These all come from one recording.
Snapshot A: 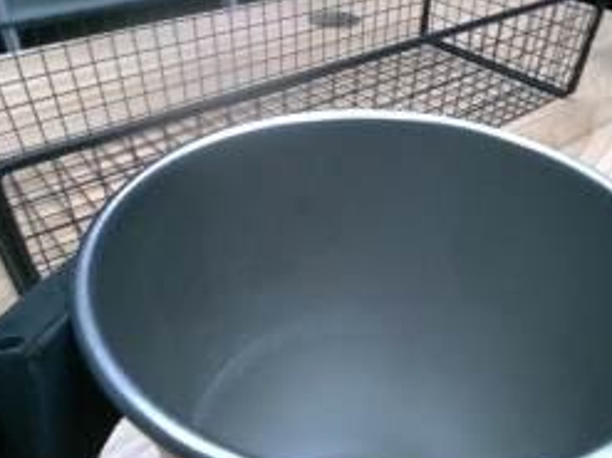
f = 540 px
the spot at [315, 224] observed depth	0.111 m
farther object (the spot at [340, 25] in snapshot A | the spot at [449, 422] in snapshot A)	the spot at [340, 25] in snapshot A
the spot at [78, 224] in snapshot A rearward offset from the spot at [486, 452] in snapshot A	0.155 m
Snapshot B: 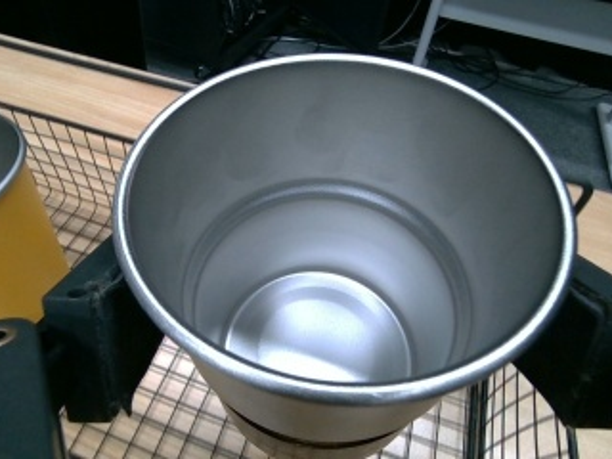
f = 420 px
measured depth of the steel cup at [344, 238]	0.120 m
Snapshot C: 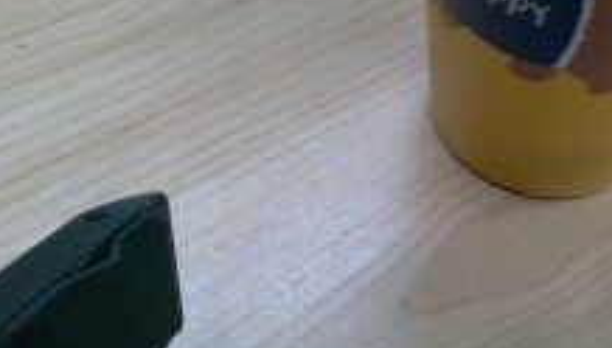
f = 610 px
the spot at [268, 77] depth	0.171 m
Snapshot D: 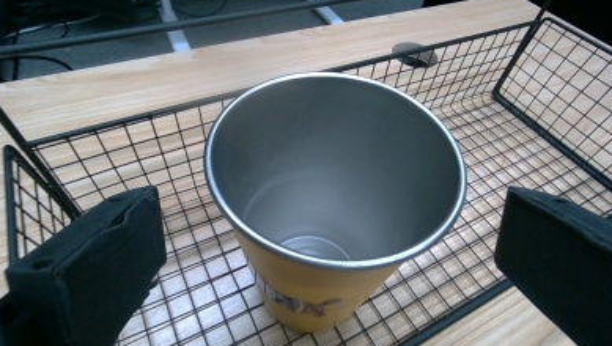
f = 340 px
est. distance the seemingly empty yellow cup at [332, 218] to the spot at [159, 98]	0.192 m
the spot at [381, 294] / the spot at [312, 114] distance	0.116 m
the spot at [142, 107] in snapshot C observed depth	0.169 m
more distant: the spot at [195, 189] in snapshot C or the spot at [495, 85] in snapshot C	the spot at [195, 189] in snapshot C
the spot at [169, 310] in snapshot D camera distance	0.181 m
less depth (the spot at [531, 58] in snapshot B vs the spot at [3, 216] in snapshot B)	the spot at [3, 216] in snapshot B
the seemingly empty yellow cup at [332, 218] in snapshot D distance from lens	0.194 m
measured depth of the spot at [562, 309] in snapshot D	0.070 m
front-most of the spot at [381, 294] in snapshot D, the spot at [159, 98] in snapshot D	the spot at [381, 294] in snapshot D
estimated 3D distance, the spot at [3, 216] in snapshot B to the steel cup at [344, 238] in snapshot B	0.130 m
